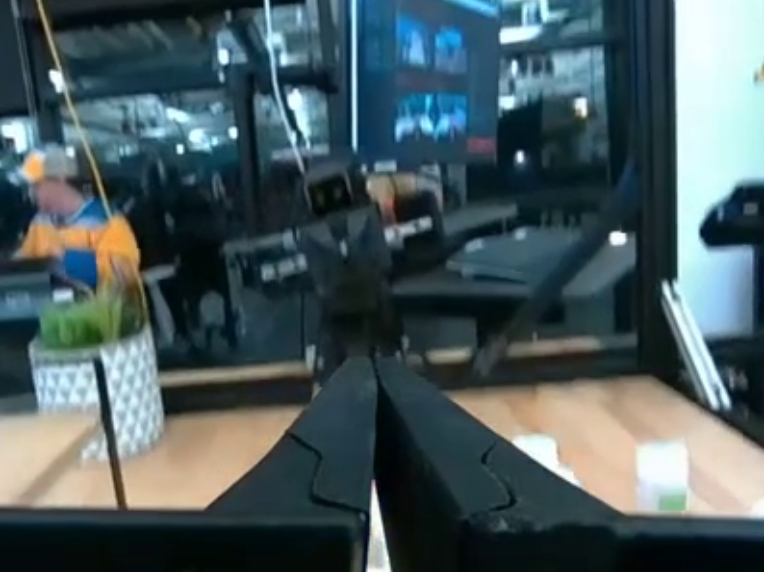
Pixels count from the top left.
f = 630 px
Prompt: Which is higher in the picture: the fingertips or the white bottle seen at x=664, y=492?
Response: the fingertips

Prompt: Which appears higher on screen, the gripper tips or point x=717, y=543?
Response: the gripper tips

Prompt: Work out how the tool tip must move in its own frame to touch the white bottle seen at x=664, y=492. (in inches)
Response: right: 9.1 in, down: 9.1 in and forward: 10.2 in

